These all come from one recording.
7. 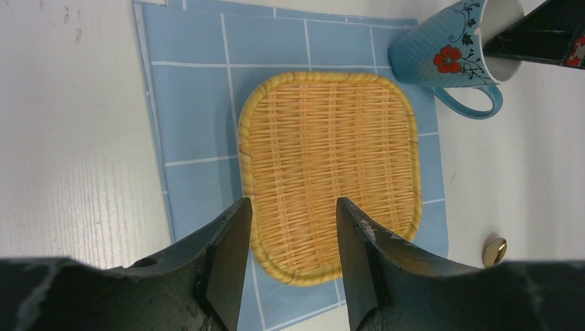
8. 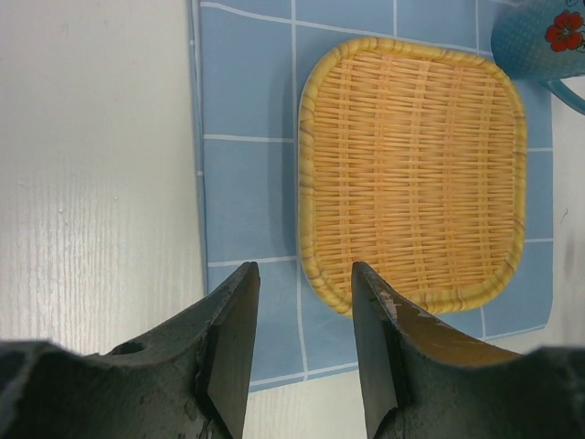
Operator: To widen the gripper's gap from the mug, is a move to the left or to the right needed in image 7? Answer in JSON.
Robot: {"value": "left"}
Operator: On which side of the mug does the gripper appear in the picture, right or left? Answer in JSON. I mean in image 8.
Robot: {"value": "left"}
